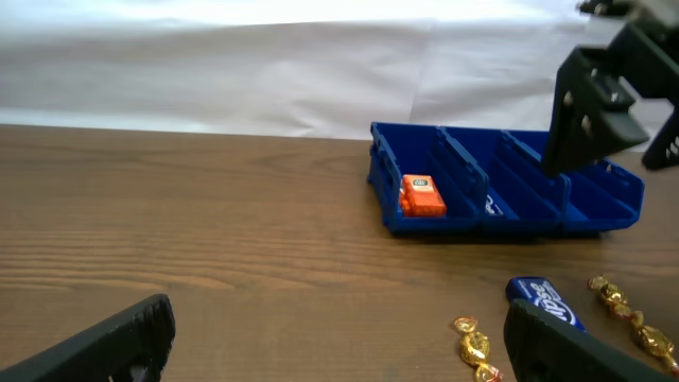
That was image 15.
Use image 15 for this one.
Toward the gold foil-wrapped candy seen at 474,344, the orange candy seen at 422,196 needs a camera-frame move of 1.3 cm right, 11.8 cm down and 11.4 cm back.
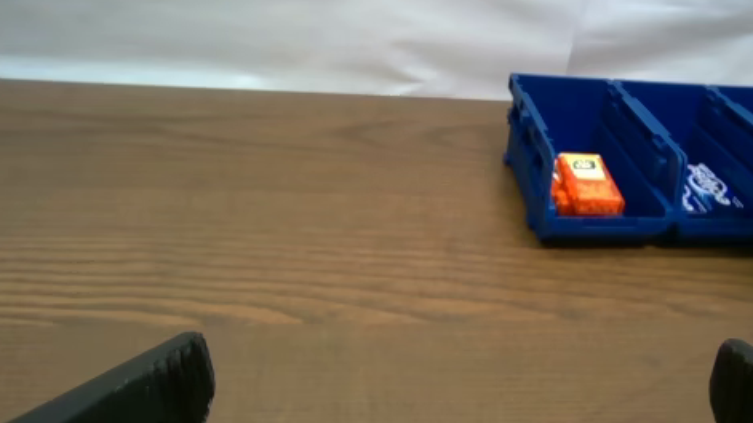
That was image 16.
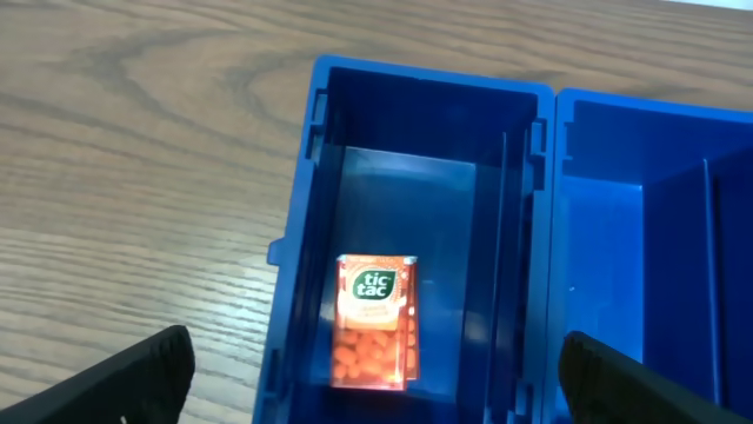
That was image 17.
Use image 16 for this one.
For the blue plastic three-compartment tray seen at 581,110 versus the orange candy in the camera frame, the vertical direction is up.
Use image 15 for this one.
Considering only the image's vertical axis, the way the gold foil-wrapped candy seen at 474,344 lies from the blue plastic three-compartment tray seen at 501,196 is down.
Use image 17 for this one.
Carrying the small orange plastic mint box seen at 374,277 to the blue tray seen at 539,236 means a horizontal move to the right in the frame.
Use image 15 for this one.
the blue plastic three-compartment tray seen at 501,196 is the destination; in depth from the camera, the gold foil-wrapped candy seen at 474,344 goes farther
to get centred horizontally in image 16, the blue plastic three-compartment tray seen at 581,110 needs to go left.
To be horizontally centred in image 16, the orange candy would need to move left.
